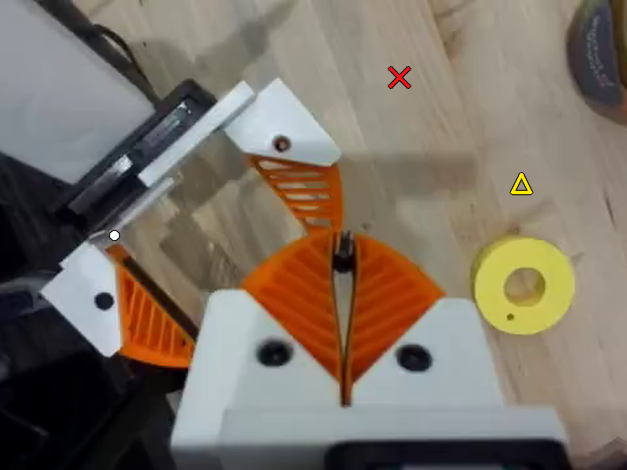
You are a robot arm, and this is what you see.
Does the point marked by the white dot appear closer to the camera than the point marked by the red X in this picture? Yes
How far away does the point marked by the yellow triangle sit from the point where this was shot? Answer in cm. That's 42.3 cm.
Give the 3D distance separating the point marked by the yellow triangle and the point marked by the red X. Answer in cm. That's roughly 14.5 cm.
